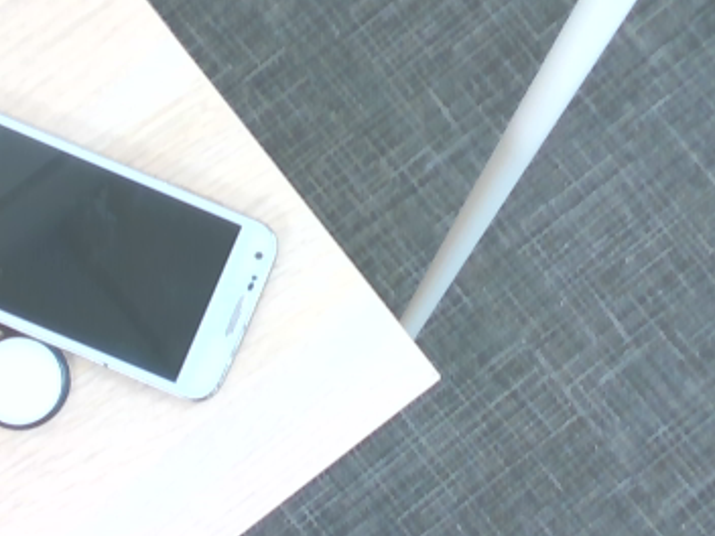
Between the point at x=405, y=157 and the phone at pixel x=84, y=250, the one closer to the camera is the phone at pixel x=84, y=250.
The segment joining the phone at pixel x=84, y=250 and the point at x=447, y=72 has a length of 30.3 inches.
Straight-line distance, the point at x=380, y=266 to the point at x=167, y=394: 28.2 inches.
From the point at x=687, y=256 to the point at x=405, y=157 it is 10.7 inches.
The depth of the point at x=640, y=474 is 44.6 inches.
